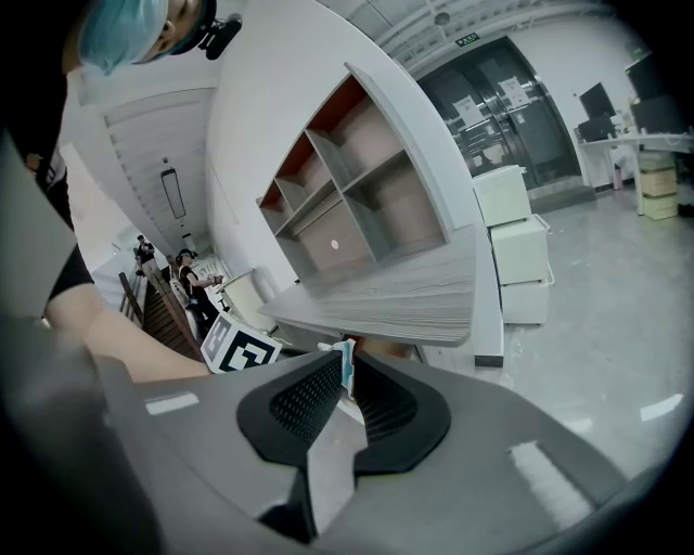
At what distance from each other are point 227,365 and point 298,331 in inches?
32.52

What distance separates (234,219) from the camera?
1641 mm

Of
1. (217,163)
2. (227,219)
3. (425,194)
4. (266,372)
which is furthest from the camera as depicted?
(227,219)

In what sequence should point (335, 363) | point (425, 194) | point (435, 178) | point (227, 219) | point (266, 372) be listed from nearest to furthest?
point (266, 372) < point (335, 363) < point (435, 178) < point (425, 194) < point (227, 219)

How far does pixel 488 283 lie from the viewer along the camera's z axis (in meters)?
0.459

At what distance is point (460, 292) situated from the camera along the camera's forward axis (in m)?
0.199

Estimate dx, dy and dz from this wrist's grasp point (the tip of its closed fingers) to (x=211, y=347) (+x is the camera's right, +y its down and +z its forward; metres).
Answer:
(-0.155, 0.037, 0.044)

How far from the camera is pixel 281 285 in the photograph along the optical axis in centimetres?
162.1

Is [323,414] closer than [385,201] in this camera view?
Yes

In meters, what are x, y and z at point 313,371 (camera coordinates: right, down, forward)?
(-0.018, 0.053, 0.077)

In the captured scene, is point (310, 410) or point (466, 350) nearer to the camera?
point (310, 410)

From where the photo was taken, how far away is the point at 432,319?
0.607 ft

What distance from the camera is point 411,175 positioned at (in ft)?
1.505

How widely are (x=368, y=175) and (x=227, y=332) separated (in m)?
0.488

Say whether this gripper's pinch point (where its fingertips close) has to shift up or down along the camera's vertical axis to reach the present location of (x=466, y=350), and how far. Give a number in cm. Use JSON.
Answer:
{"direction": "down", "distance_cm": 23.0}

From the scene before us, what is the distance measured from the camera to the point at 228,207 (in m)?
1.635

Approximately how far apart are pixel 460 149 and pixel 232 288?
2.207 m

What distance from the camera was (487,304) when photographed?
48.7 centimetres

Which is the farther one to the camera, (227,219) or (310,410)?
(227,219)

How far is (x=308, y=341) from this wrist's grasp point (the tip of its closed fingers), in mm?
944

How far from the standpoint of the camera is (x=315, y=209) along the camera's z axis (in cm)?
78.5

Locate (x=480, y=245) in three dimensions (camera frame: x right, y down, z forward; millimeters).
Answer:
(412, -81, 424)

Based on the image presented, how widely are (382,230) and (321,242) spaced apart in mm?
393

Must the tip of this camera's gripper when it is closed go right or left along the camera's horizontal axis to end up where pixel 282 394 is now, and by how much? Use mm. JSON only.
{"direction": "left", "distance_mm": 21}

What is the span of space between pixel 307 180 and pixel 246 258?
5.752ft

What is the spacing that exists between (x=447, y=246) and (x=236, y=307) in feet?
6.183

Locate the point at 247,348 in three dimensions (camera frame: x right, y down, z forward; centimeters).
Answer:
(-11.2, 8.6, 15.6)
